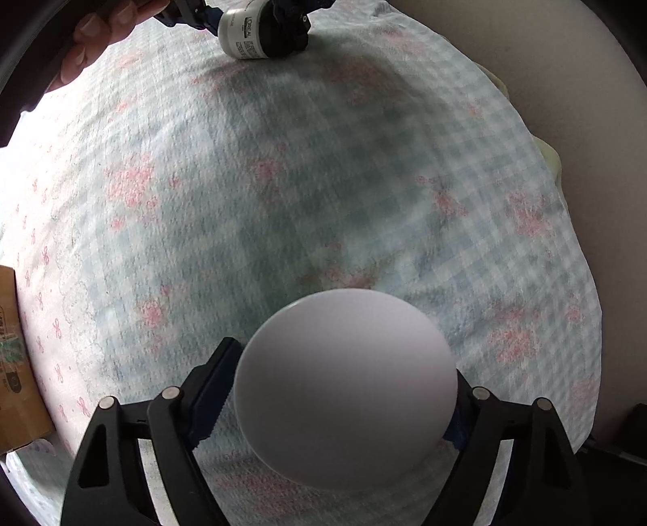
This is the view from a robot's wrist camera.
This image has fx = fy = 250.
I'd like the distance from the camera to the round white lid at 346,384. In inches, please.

Its depth is about 2.6 inches.

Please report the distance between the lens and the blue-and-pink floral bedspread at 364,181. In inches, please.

Estimated at 5.0 inches.

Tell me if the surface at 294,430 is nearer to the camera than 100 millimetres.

yes

